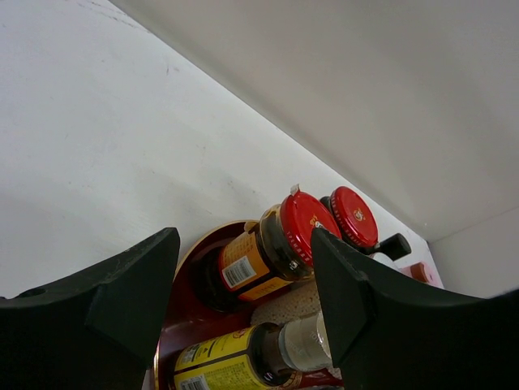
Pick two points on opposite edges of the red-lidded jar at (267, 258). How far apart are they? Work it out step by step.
True size ≈ 14.2 cm
Edge pixels: (207, 306), (328, 212)
Size in the image = √((328 - 207)² + (306 - 212)²) = 153 px
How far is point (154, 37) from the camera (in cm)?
48.2
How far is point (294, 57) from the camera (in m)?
0.544
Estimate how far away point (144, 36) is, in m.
0.466
